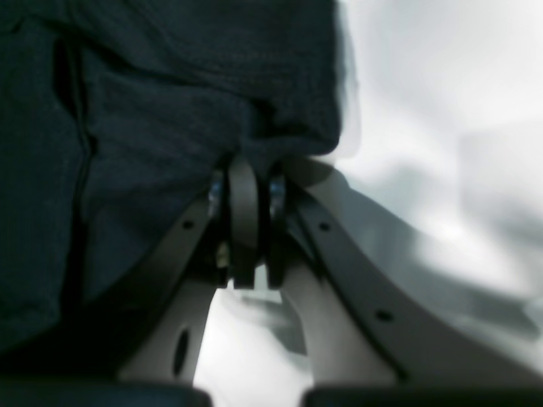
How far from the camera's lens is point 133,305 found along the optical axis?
0.06 metres

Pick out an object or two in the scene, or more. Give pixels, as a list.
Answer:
- cloth [147, 113]

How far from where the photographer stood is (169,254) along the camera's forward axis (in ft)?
0.24

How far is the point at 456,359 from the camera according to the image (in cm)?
5.1

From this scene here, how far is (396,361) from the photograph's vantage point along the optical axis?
1.93 inches

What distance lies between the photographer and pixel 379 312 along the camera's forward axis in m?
0.06

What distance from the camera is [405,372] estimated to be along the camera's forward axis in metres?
0.05

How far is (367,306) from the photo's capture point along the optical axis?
60mm
